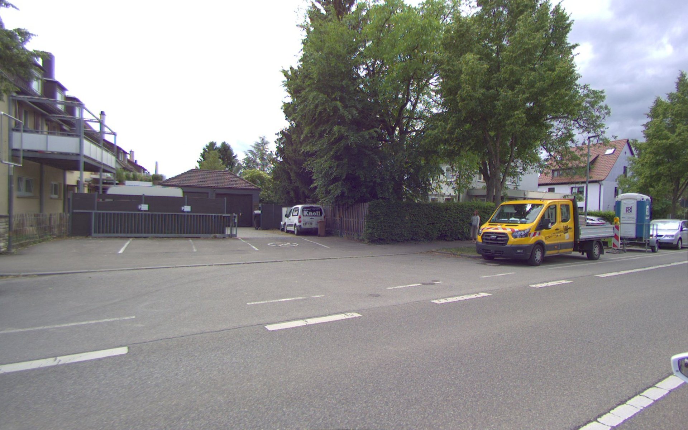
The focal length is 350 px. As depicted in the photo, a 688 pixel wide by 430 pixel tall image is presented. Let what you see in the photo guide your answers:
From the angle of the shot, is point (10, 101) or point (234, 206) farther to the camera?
point (234, 206)

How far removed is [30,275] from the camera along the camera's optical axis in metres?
8.14

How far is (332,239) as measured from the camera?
17.5 m

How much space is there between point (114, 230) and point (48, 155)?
176 inches

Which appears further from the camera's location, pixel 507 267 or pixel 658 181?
pixel 658 181

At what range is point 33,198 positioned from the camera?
715 inches

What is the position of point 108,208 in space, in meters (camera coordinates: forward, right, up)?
(15.83, -10.67, 0.39)

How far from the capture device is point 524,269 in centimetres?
1010

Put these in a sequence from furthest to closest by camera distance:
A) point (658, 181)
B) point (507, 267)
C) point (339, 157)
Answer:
point (658, 181) > point (339, 157) > point (507, 267)

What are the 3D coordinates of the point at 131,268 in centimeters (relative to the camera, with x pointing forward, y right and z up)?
(923, -562, -129)

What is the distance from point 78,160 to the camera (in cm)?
1869

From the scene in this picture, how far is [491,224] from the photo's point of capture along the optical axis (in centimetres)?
1213

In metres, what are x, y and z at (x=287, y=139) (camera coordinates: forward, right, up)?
(28.05, -4.71, 5.95)

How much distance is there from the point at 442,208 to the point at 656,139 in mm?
19456

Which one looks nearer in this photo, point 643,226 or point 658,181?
point 643,226

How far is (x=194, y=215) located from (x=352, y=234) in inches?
315

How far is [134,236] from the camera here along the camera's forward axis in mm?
15263

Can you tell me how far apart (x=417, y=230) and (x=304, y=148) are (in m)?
7.82

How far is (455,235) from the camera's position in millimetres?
20694

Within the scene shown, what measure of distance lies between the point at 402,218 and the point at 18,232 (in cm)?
1487

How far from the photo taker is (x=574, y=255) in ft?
45.7

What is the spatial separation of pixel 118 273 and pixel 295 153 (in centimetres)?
1710

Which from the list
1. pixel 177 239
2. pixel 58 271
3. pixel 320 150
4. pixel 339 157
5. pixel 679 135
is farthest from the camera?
pixel 679 135
